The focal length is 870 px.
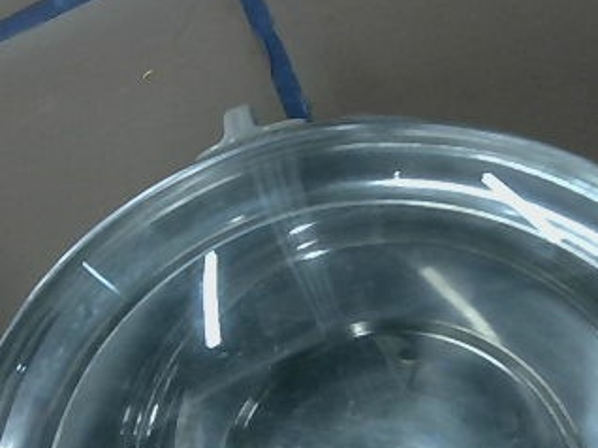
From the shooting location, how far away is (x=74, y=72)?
387 mm

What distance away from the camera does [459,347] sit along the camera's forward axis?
0.983 feet

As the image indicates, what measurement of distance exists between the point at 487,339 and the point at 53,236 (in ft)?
0.639

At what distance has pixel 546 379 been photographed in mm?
287

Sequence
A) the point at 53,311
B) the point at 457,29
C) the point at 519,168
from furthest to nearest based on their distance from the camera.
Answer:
the point at 457,29, the point at 53,311, the point at 519,168

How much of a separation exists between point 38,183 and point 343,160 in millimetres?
196

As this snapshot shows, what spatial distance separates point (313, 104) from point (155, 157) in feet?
0.233

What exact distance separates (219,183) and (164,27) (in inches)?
6.45

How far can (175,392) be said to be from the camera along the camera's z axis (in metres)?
0.303

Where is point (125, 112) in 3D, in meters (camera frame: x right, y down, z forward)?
(-0.074, -0.048, 0.382)

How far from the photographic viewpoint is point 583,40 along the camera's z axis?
351 mm

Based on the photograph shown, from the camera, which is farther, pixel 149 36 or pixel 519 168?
pixel 149 36

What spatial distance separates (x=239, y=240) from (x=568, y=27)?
0.180 m

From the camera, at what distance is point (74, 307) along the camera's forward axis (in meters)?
0.247

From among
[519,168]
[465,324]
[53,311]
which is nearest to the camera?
[519,168]

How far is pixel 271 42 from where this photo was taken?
14.70 inches

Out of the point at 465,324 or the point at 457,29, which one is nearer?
the point at 465,324

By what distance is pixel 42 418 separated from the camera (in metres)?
0.248

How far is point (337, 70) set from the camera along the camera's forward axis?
36.7 centimetres

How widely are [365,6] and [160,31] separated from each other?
3.48 inches

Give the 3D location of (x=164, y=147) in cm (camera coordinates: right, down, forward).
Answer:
(-5.7, -3.2, 37.7)

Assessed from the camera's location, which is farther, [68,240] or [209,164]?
[68,240]

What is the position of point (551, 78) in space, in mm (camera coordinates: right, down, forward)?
(102, -59, 352)
